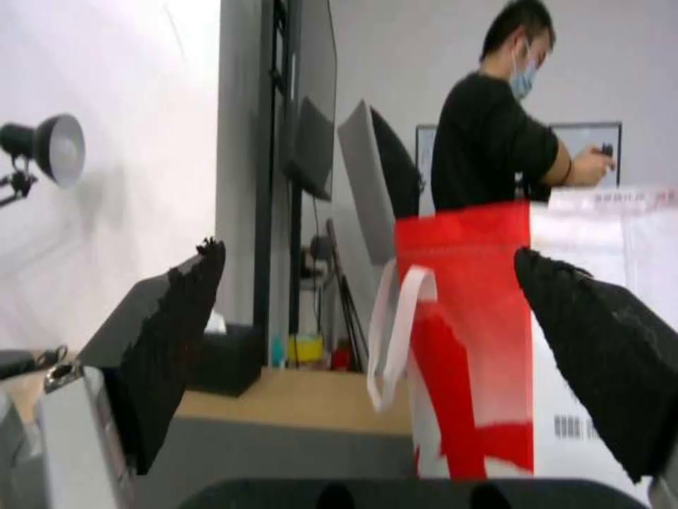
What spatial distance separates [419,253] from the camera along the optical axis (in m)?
0.346

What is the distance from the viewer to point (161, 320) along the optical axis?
82 millimetres

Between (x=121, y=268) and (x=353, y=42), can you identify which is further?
(x=353, y=42)

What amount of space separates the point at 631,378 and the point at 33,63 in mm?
1321

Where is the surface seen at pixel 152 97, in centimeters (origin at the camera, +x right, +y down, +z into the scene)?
(-50.9, -31.7, 91.0)

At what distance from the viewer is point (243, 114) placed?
1043mm

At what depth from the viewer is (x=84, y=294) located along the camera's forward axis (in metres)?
0.934

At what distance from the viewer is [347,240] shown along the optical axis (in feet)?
10.310

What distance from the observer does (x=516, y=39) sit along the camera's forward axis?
48.90 inches

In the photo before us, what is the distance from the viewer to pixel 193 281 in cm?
9.7

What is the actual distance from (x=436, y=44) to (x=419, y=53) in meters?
0.155

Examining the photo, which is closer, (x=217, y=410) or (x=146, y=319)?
(x=146, y=319)

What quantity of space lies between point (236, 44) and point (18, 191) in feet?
1.933

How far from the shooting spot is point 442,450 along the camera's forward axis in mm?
335

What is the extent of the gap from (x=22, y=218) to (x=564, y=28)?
3.621 m

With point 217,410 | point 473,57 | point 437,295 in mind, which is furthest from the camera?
point 473,57

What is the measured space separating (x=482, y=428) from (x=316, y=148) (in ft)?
3.146

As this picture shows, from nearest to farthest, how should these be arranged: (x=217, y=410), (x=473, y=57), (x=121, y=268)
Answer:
1. (x=217, y=410)
2. (x=121, y=268)
3. (x=473, y=57)

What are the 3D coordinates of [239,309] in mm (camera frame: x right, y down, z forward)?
(-320, 128, 1070)

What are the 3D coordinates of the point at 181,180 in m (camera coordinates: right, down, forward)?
(-0.429, -0.148, 0.909)

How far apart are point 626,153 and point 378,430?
3.251m

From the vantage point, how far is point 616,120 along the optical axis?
110.09 inches

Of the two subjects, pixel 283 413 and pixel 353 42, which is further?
pixel 353 42
